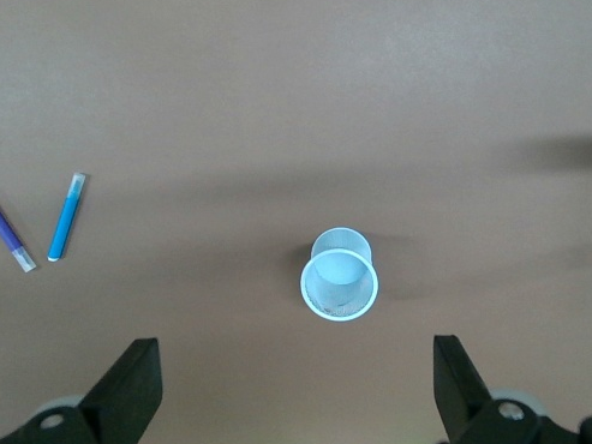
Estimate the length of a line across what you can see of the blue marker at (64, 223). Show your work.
Real span ≈ 13.1 cm
Edge pixels: (53, 260), (80, 173)
Apparent span = √((80 - 53)² + (260 - 173)²) = 91 px
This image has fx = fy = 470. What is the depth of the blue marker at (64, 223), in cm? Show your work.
Distance = focal length · real span / apparent span = 470 · 13.1 / 91 = 67.7 cm
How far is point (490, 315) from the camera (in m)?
0.638
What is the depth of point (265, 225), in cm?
63.6
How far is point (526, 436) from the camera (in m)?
0.096
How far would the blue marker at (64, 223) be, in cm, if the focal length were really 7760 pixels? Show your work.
Distance = focal length · real span / apparent span = 7760 · 13.1 / 91 = 1117.1 cm
